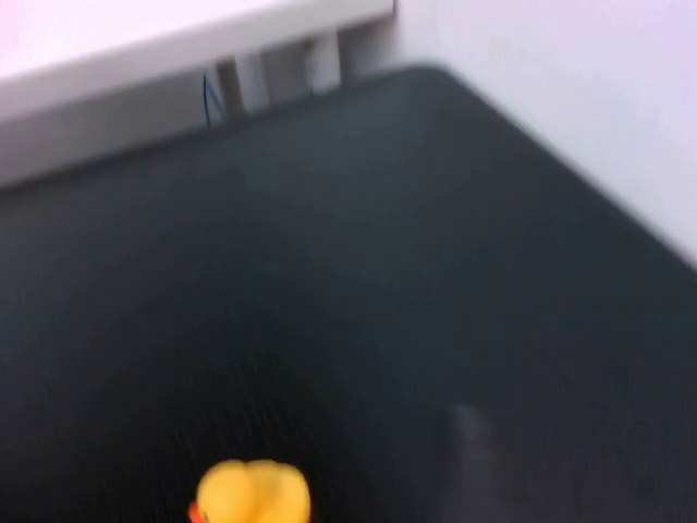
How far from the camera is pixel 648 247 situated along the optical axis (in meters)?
0.409

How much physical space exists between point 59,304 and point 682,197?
403 mm

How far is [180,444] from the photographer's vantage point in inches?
13.28

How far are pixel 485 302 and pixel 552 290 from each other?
0.135 feet

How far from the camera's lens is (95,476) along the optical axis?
12.79 inches

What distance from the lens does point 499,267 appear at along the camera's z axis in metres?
0.398

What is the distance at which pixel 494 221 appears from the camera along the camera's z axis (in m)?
0.431

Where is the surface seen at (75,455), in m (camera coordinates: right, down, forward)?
(-0.132, 0.093, 0.331)

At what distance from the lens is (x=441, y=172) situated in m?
0.478

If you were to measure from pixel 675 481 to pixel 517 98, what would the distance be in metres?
0.344

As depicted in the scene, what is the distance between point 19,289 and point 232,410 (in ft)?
0.603

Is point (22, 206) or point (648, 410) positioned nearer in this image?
point (648, 410)

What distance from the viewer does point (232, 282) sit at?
410 millimetres

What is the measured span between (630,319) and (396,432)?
0.482 feet

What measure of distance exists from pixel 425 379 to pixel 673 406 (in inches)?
4.76

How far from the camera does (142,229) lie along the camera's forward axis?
18.24 inches

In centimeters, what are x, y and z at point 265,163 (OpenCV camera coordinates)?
(-5.8, -8.2, 51.0)

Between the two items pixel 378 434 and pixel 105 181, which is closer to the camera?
pixel 378 434

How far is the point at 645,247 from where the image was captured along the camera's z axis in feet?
1.341

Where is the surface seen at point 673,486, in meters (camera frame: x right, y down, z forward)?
(0.149, 0.097, 0.296)
